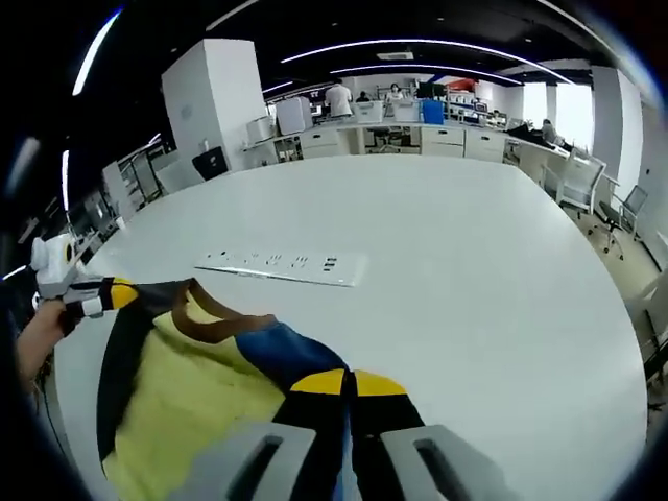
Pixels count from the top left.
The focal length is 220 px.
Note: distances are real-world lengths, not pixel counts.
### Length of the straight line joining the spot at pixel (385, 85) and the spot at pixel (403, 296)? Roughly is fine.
approx 235 inches

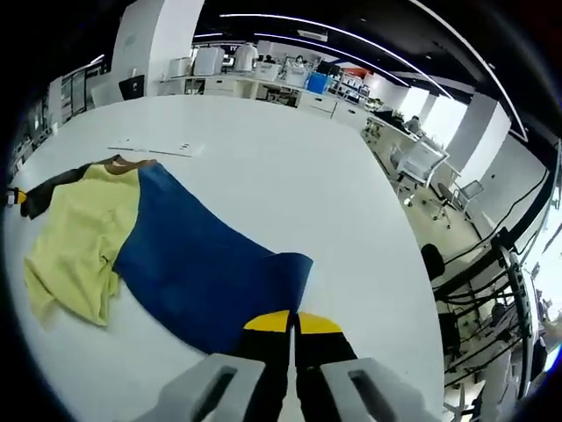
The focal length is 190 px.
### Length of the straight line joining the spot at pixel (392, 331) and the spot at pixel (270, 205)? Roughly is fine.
approx 9 inches

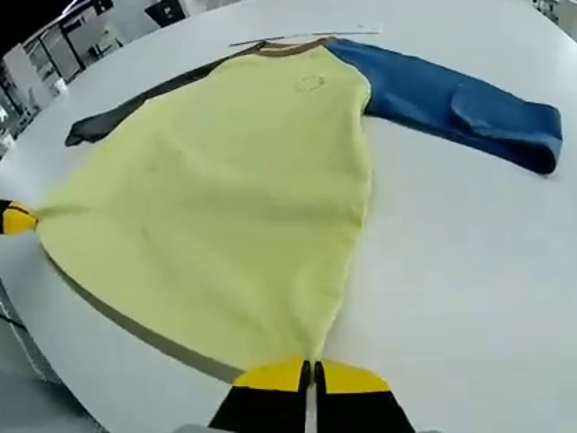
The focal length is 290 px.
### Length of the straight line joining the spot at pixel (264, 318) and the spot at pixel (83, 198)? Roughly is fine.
approx 10 inches

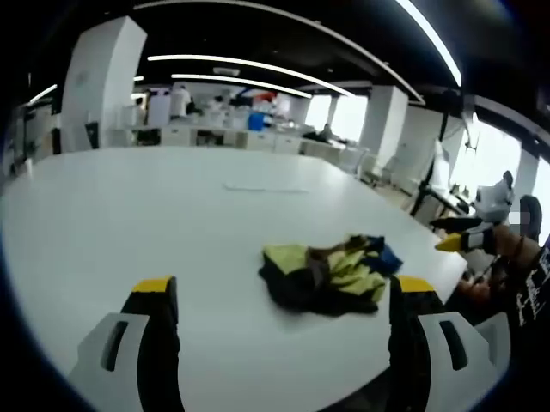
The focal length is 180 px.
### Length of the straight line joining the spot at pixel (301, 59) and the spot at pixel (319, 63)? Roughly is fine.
approx 19 inches

